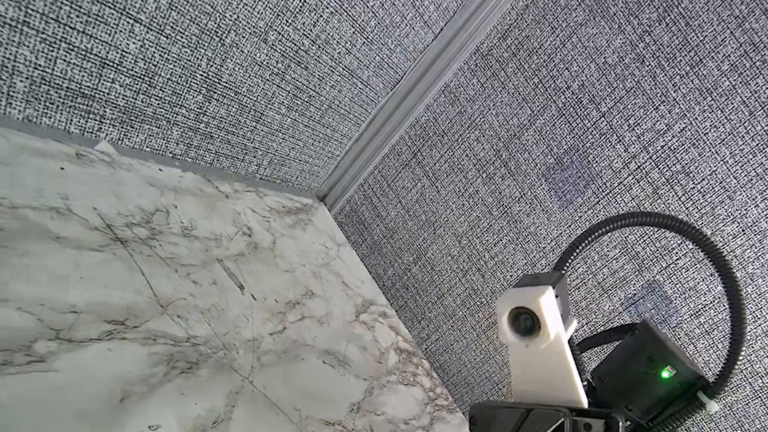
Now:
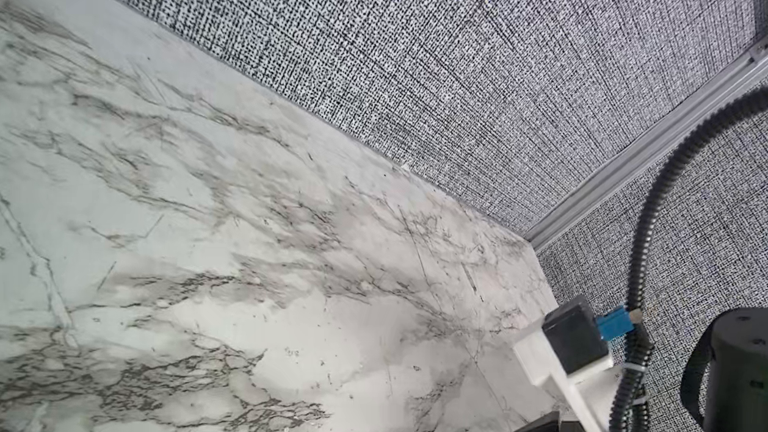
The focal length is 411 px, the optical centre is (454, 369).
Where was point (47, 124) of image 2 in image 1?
out of view
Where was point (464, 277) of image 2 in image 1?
[224, 278]
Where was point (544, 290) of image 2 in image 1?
[345, 256]
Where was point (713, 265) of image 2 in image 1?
[501, 205]
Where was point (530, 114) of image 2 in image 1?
[266, 57]
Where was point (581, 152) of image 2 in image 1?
[349, 94]
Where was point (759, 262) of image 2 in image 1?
[538, 197]
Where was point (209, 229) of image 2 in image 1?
out of view
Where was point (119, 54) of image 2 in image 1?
out of view
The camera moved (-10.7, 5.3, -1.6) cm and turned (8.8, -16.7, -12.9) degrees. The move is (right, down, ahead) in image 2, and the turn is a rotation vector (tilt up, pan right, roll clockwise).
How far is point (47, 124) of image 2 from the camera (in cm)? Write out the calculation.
Match in image 1: out of view, so can't triangulate
Depth by eye ≈ 23.1 cm
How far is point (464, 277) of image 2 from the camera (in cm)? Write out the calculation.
Match in image 1: (224, 278)
Lens distortion: small
With the camera's turn undone = (224, 278) rotated by (-8.8, 16.7, 12.9) degrees = (381, 318)
Disparity in x = 381 - 464 = -83 px
Pixels from centre = 381 - 454 = -73 px
Depth = (focal length × move right - pixels from centre × move ahead) / disparity = (411 × (-10.7) - (-73) × (-1.6)) / (-83) = (-4397.7 - 116.8) / (-83) = -4514.5 / (-83) = 54.4 cm
